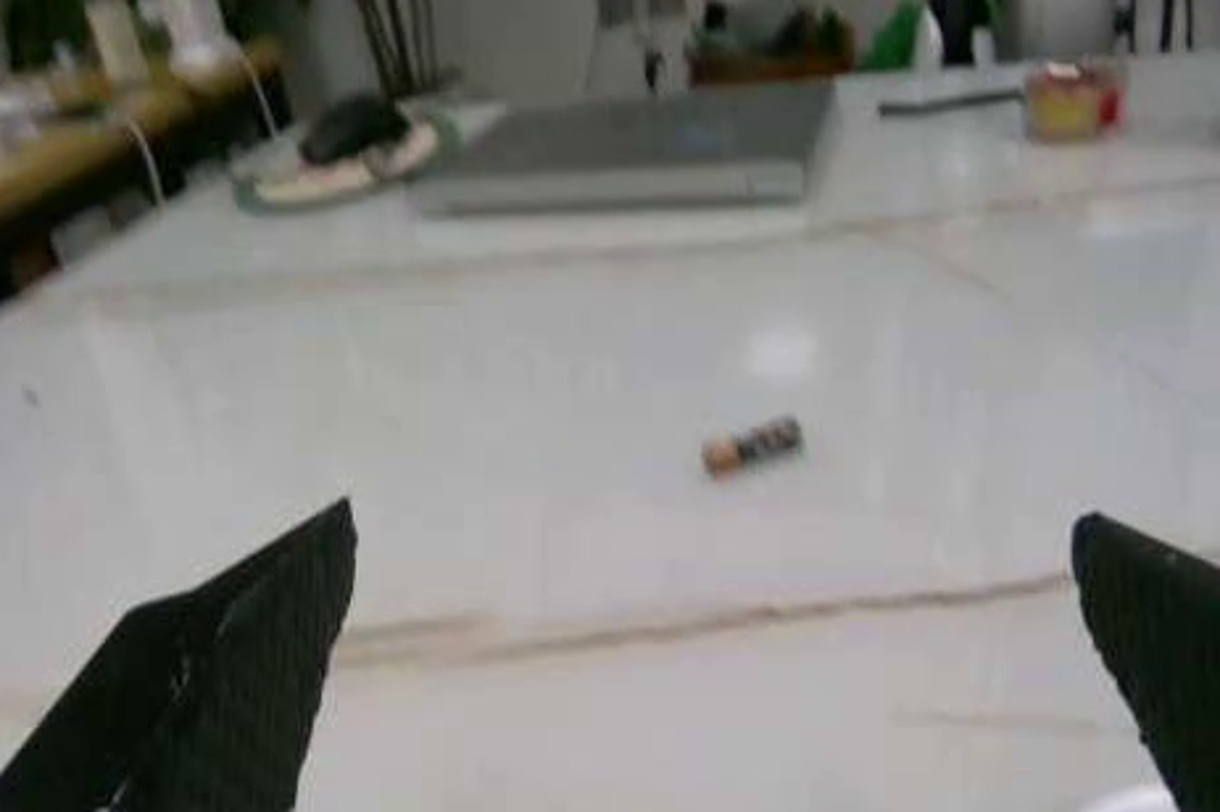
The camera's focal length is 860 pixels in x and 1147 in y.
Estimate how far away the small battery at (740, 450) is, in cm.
37.0
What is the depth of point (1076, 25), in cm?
73.1
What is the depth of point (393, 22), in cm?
233.2
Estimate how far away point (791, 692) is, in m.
0.280
